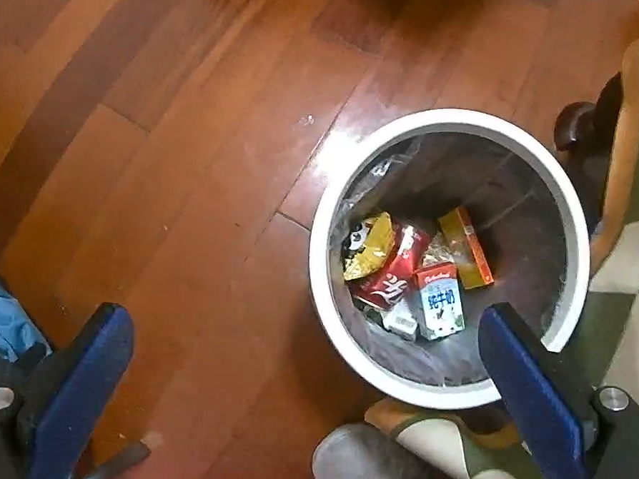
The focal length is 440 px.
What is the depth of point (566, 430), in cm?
6.3
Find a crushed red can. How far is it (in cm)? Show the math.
Pixel: (381, 290)
Edges: (366, 303), (421, 231)
Span in the image = √((421 - 366)² + (303 - 231)²) = 91 px
Actual span ≈ 10.9 cm
Distance from the camera = focal length × actual span / span in the image = 440 × 10.9 / 91 = 52.7 cm
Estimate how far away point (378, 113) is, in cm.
66.3
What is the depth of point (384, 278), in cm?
49.1
